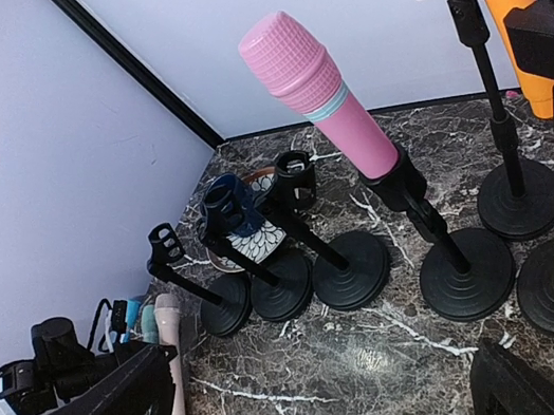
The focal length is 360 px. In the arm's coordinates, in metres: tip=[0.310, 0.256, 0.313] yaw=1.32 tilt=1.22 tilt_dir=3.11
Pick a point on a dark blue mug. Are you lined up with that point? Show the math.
Dark blue mug: at (228, 195)
Going straight down, the gripper lands at: (478, 411)
Error right in the image ~ -0.195 m
Error up in the image ~ 0.233 m
Image right, in the arm's axes = (cos(yaw), sin(yaw)) = (cos(1.32), sin(1.32)) = (0.248, 0.969)
Image up, in the arm's axes = (-sin(yaw), cos(yaw)) = (-0.969, 0.248)
Move = error right * image right + error up * image up = -0.195 * (0.248, 0.969) + 0.233 * (-0.969, 0.248) = (-0.274, -0.131) m
Goal = tip + move = (0.310, 0.256) + (-0.274, -0.131) = (0.036, 0.125) m
Length of the move = sqrt((-0.274)**2 + (-0.131)**2) = 0.304 m
Lined up (within 0.02 m)? 0.304 >= 0.02, so no
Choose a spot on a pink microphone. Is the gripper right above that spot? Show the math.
Pink microphone: at (296, 69)
Going straight down, the gripper lands at: (478, 411)
Error right in the image ~ -0.015 m
Error up in the image ~ 0.161 m
Image right, in the arm's axes = (cos(yaw), sin(yaw)) = (cos(1.32), sin(1.32)) = (0.248, 0.969)
Image up, in the arm's axes = (-sin(yaw), cos(yaw)) = (-0.969, 0.248)
Move = error right * image right + error up * image up = -0.015 * (0.248, 0.969) + 0.161 * (-0.969, 0.248) = (-0.160, 0.025) m
Goal = tip + move = (0.310, 0.256) + (-0.160, 0.025) = (0.150, 0.281) m
Length of the move = sqrt((-0.160)**2 + 0.025**2) = 0.162 m
Lined up (within 0.02 m)? 0.162 >= 0.02, so no
